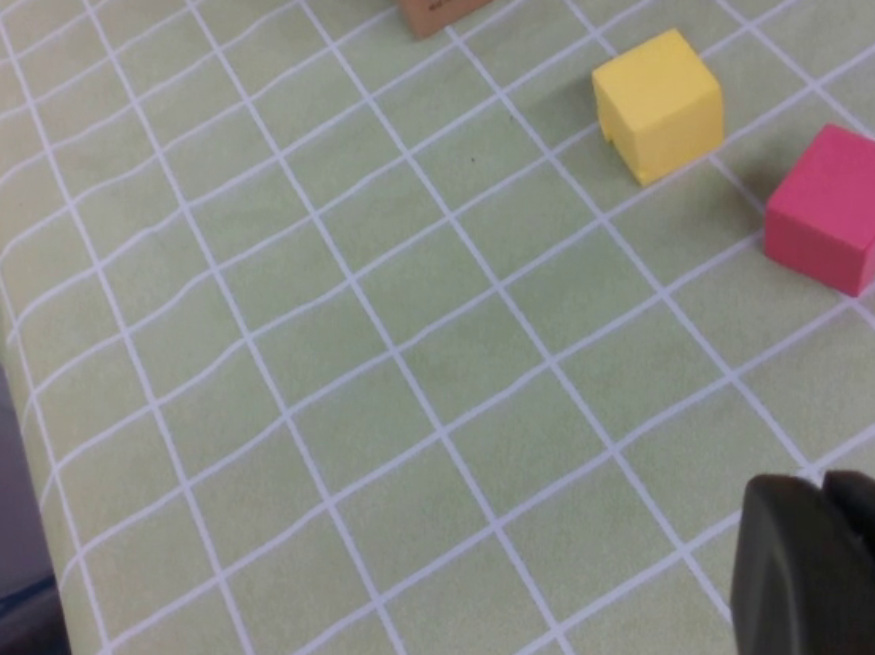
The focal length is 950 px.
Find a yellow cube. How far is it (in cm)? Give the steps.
Location: (659, 103)
Edges: (630, 51), (689, 162)
Size in the image = sqrt((689 - 630)^2 + (162 - 51)^2) = 126 px
Real size ≈ 4.8 cm
Depth = focal length * real size / size in the image = 950 * 4.8 / 126 = 36.2 cm
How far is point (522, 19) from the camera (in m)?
0.423
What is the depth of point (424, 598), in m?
0.319
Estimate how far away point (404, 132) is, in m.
0.413
